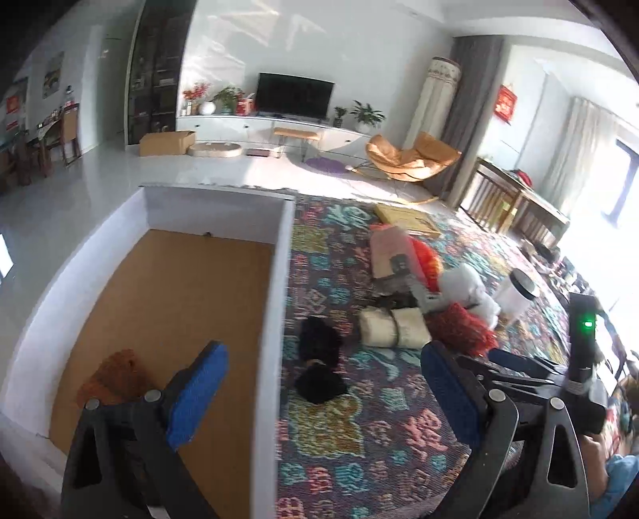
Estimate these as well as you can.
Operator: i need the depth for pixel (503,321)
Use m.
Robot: I'd say 0.41 m.
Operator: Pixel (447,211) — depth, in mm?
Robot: The depth is 2341 mm.
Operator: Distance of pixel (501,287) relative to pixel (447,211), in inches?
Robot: Straight line: 89 in.
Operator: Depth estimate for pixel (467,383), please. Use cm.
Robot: Estimated at 7 cm.
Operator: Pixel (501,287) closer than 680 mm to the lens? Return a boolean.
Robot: true
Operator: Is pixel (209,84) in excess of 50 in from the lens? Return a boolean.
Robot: true
